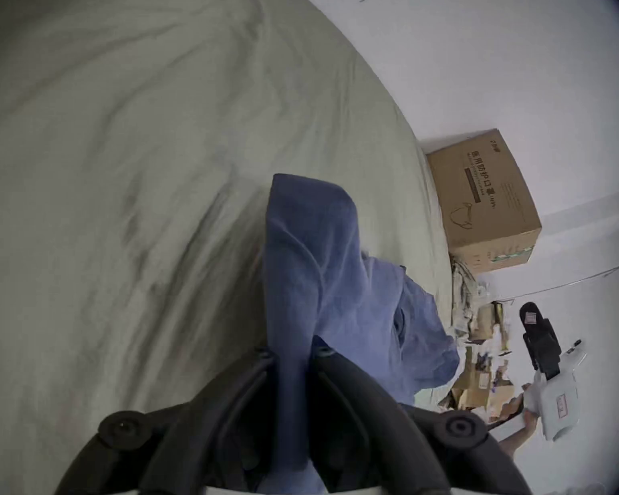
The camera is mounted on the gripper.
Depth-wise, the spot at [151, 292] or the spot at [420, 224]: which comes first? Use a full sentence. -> Of the spot at [420, 224] and the spot at [151, 292], the one nearer the lens is the spot at [151, 292].
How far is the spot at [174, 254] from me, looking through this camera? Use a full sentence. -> The depth of the spot at [174, 254] is 0.108 meters.
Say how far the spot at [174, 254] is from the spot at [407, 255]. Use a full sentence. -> As the crow flies, the spot at [174, 254] to the spot at [407, 255] is 0.381 meters.
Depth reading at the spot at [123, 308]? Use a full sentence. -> The distance between the lens and the spot at [123, 308] is 0.082 meters.
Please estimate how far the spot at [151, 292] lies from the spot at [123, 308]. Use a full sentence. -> The spot at [123, 308] lies at a distance from the spot at [151, 292] of about 0.017 meters.
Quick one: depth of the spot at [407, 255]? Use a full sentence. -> As far as I can tell, the spot at [407, 255] is 0.394 meters from the camera.
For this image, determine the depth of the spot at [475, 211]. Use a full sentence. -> The depth at the spot at [475, 211] is 0.901 meters.
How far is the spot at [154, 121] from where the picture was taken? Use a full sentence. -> Along the camera's viewing axis, the spot at [154, 121] is 0.105 meters out.
